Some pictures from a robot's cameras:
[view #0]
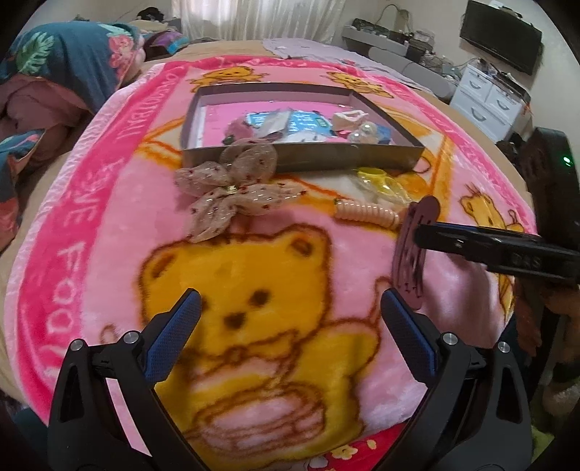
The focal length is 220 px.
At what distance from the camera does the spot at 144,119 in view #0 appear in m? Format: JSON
{"estimate_m": 0.302}

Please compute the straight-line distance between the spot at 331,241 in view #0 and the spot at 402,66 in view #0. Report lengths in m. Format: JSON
{"estimate_m": 2.283}

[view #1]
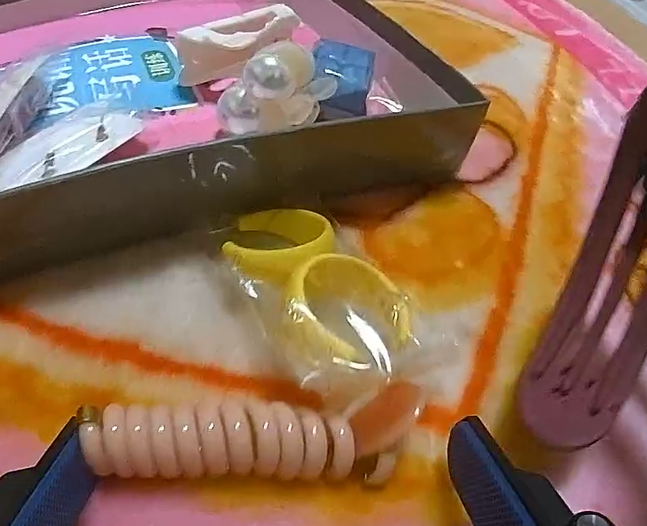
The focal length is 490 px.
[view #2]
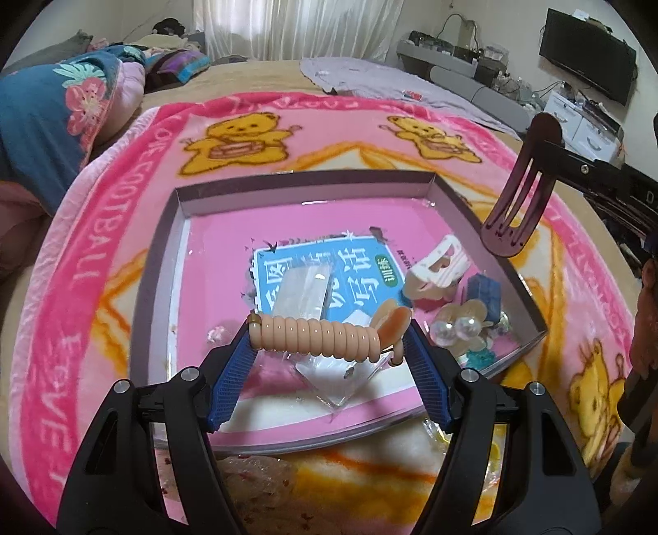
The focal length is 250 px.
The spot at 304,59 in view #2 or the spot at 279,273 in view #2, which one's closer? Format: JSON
{"estimate": "spot at 279,273 in view #2"}

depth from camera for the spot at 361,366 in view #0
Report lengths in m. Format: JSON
{"estimate_m": 0.124}

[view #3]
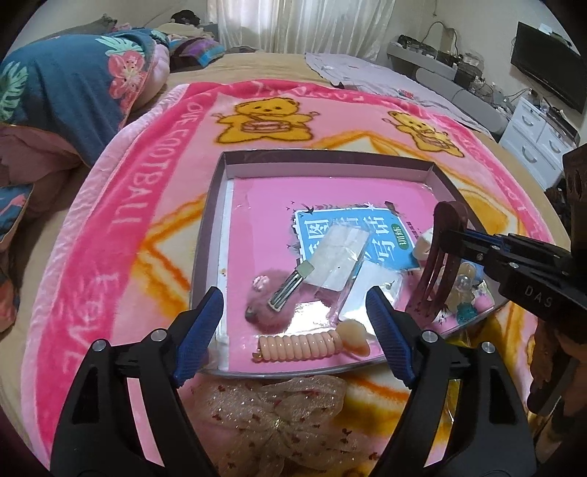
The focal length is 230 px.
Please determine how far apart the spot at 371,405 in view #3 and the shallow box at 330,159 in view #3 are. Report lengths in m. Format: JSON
{"estimate_m": 0.264}

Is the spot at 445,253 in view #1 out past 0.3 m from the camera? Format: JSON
{"estimate": false}

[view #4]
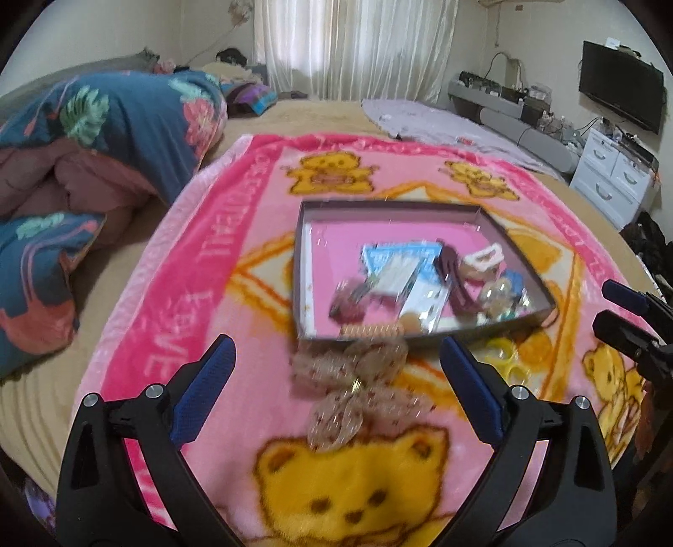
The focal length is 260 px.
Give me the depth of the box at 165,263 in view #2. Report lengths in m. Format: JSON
{"estimate_m": 0.182}

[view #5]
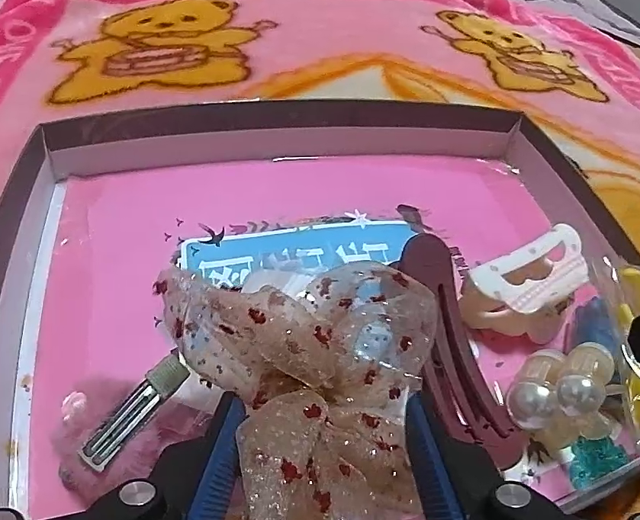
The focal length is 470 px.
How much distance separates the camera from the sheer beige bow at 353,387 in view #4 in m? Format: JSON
{"estimate_m": 0.186}

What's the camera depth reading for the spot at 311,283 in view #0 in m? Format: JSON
{"estimate_m": 0.154}

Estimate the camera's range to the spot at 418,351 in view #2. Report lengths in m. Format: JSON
{"estimate_m": 0.092}

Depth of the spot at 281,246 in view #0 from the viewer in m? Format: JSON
{"estimate_m": 0.172}

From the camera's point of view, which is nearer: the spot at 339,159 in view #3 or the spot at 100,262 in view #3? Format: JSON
{"estimate": "spot at 100,262 in view #3"}

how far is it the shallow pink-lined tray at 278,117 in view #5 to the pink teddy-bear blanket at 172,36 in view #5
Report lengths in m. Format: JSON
{"estimate_m": 0.205}

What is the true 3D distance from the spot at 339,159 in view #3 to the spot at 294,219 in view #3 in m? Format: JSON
{"estimate_m": 0.105}

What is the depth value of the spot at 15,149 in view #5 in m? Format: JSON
{"estimate_m": 0.260}

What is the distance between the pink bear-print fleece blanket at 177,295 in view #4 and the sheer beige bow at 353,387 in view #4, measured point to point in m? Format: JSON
{"estimate_m": 0.236}

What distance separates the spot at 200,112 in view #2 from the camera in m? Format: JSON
{"estimate_m": 0.407}

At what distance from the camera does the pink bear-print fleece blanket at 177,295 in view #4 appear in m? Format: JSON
{"estimate_m": 0.276}

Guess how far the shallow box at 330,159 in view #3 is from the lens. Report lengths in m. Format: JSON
{"estimate_m": 0.270}

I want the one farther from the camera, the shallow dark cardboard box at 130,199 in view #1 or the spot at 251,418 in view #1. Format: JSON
{"estimate": "shallow dark cardboard box at 130,199 in view #1"}

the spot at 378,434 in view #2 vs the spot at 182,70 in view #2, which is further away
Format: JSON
{"estimate": "spot at 182,70 in view #2"}

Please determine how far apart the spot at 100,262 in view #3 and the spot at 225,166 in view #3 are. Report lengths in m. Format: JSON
{"estimate_m": 0.187}

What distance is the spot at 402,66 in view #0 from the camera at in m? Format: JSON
{"estimate_m": 1.474}

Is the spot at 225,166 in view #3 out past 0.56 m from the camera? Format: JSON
{"estimate": false}

